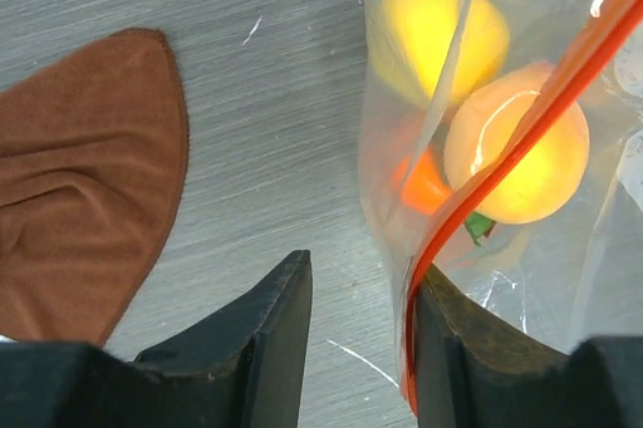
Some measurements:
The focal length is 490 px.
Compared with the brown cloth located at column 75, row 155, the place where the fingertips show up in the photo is lower.
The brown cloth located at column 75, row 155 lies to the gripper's left.
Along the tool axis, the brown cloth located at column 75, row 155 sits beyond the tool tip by 17 cm.
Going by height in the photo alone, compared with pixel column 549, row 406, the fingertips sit higher.
